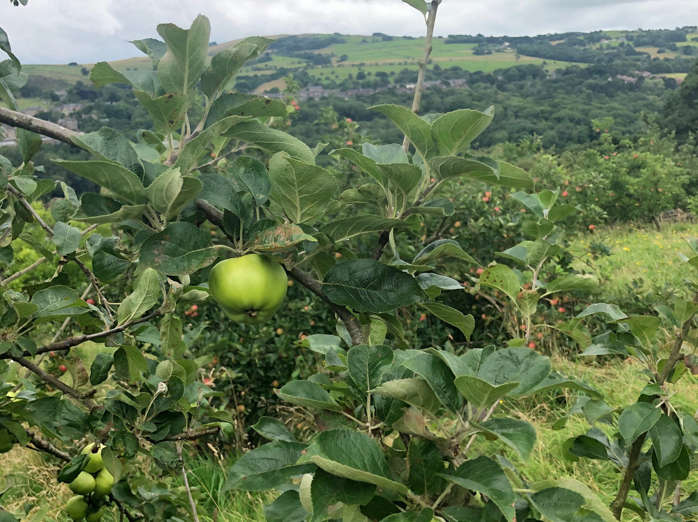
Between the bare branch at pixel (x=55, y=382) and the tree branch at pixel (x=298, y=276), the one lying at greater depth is the bare branch.
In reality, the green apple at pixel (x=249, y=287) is 2.8 in wide.
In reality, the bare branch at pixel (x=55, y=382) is 0.4 in wide.
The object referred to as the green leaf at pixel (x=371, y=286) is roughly 3.5 in long.
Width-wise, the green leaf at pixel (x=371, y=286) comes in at 1.8 in.
